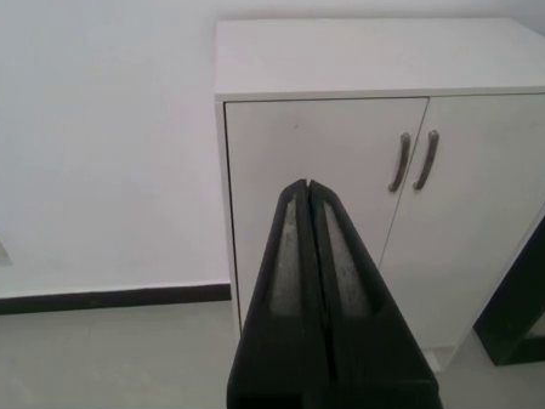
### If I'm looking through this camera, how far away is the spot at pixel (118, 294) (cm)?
95.7 centimeters

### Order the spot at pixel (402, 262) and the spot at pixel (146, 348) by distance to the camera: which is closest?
The spot at pixel (402, 262)

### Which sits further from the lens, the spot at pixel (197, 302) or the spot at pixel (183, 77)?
The spot at pixel (197, 302)

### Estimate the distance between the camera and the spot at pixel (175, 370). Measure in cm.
88.5 centimeters

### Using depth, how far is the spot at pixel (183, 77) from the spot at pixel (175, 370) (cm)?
62.8 centimeters

